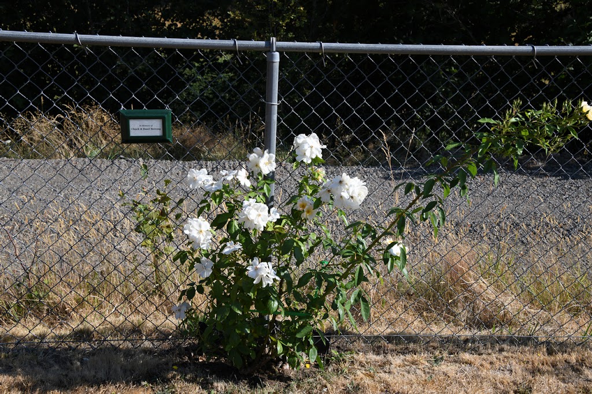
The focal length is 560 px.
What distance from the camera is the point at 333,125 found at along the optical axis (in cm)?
735

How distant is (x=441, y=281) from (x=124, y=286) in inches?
75.2

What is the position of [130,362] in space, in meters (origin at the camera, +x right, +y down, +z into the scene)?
(-0.79, 0.79, 2.69)

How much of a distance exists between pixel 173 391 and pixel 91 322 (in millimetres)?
861

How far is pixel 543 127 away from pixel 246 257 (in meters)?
1.28

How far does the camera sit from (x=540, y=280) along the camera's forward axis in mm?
3455

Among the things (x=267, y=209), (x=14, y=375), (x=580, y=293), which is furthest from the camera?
(x=580, y=293)

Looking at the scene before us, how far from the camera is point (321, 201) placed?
2.12m

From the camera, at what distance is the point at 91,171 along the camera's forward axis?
6.01 meters

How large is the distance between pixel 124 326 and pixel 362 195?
5.47 feet

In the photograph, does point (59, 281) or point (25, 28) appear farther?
point (25, 28)

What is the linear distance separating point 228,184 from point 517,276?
6.90 feet

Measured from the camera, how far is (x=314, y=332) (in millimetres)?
2750

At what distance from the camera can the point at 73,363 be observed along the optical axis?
270cm

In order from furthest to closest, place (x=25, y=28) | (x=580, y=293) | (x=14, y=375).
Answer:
(x=25, y=28), (x=580, y=293), (x=14, y=375)

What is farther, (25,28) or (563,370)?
(25,28)

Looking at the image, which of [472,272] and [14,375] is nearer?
[14,375]

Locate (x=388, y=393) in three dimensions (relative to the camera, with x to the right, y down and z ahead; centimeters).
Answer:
(42, 89, 254)

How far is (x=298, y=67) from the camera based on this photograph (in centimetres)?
754

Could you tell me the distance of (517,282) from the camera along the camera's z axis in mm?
3469

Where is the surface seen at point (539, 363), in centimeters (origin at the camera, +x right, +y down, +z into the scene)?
(122, 83, 281)

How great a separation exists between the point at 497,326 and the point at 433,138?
4723 mm

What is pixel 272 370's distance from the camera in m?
2.63
